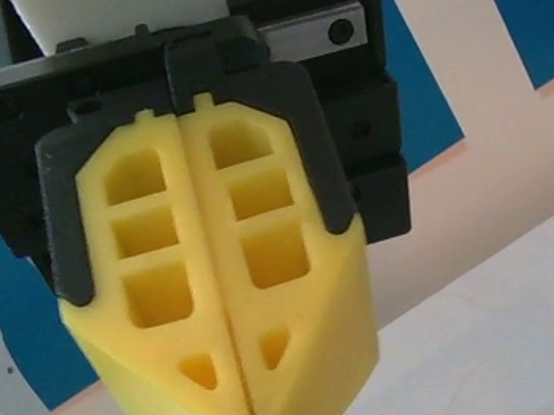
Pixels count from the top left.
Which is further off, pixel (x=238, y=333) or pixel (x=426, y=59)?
pixel (x=426, y=59)
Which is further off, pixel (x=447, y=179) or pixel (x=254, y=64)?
pixel (x=447, y=179)
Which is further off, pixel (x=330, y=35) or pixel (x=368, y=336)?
pixel (x=330, y=35)
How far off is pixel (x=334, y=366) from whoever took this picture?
0.098 m
